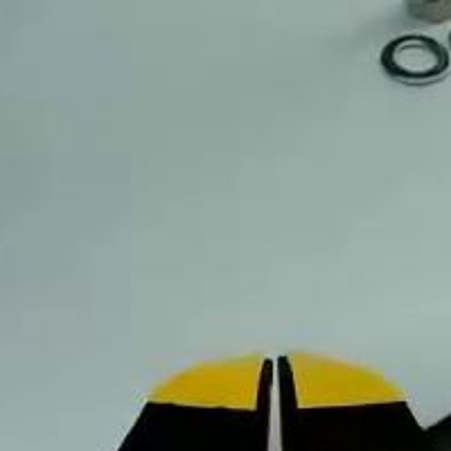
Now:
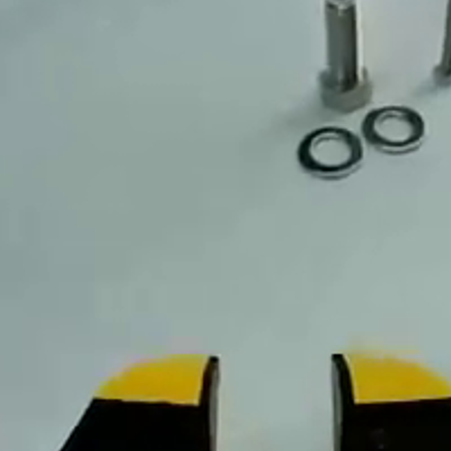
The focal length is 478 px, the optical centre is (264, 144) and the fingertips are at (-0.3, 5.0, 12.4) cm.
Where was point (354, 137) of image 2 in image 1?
[441, 47]
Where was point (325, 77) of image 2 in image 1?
out of view
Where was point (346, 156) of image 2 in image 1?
[432, 64]
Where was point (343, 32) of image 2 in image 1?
out of view
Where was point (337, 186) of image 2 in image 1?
[421, 93]
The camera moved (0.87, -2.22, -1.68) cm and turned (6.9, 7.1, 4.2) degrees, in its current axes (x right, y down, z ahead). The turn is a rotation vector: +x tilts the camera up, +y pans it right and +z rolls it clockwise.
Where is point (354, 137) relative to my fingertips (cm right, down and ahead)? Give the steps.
Match in image 1: (441, 47)
Lens distortion: too large to triangulate
Depth: about 26.5 cm
Right of the camera = (x - centre x) * depth / focal length = (354 - 264) * 26.5 / 478 = 5.0 cm
Down from the camera = (y - centre y) * depth / focal length = (137 - 144) * 26.5 / 478 = -0.4 cm
From the fingertips = (right, down, depth) - fingertips = (5.0, -0.4, 26.5) - (-0.3, 5.0, 12.4) = (5.3, -5.4, 14.1) cm
Is that point where the fingertips would close? no
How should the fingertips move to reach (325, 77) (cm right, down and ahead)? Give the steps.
Match in image 1: out of view, so can't triangulate
Depth: about 28.3 cm
Right of the camera = (x - centre x) * depth / focal length = (325 - 264) * 28.3 / 478 = 3.6 cm
Down from the camera = (y - centre y) * depth / focal length = (77 - 144) * 28.3 / 478 = -4.0 cm
From the fingertips = (right, down, depth) - fingertips = (3.6, -4.0, 28.3) - (-0.3, 5.0, 12.4) = (3.9, -9.0, 15.9) cm
Is that point where the fingertips would close? no
